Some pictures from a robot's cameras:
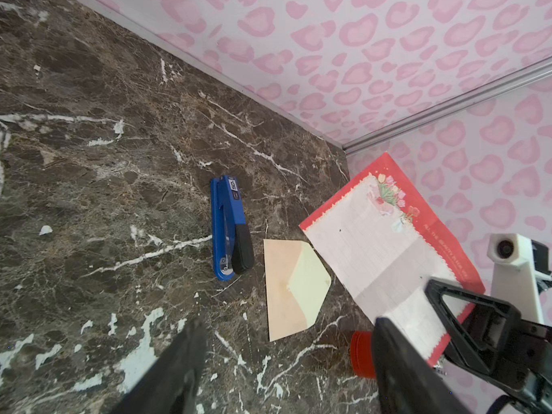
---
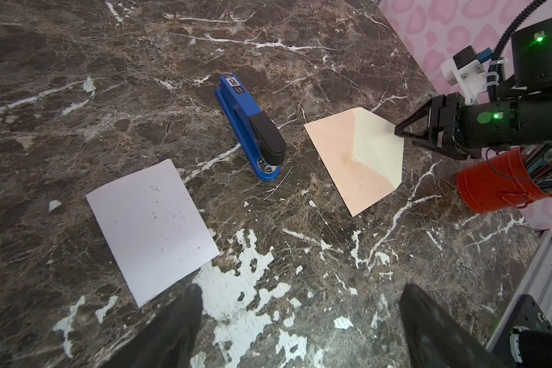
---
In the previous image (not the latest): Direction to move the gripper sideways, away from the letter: left.
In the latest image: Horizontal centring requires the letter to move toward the right.
